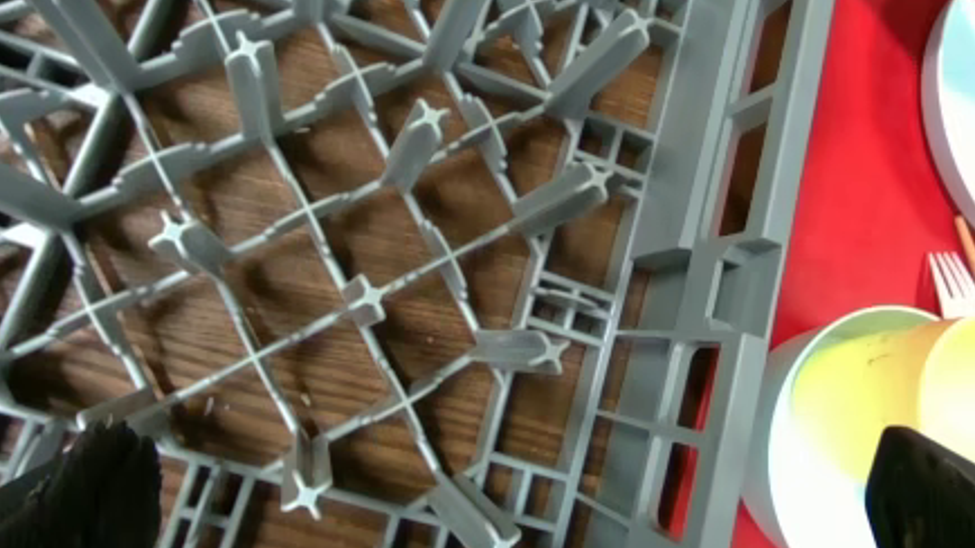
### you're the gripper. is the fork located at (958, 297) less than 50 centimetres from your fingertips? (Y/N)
Y

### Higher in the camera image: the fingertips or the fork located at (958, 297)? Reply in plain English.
In the camera image, the fork located at (958, 297) appears higher than the fingertips.

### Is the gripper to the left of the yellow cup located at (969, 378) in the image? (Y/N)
Y

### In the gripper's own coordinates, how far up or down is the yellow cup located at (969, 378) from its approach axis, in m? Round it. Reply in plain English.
The up/down move of the end effector in its own frame that lines it up with the yellow cup located at (969, 378) is 0.09 metres down.

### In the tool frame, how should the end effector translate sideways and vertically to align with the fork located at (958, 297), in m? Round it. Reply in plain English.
The alignment correction needed for the fork located at (958, 297) in the gripper frame is 0.21 metres right and 0.12 metres down.

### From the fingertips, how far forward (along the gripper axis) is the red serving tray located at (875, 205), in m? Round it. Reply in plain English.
The remaining forward travel before the fingers are even with the red serving tray located at (875, 205) is 0.25 metres.

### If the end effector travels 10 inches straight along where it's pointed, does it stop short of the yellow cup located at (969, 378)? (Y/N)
N

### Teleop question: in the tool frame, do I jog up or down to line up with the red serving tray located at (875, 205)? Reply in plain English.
In the gripper frame, pointing straight at the red serving tray located at (875, 205) requires the gripper to move down.

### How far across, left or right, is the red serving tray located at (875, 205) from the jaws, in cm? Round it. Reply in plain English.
The lateral offset of the red serving tray located at (875, 205) from the gripper fingertips is 18 centimetres right.

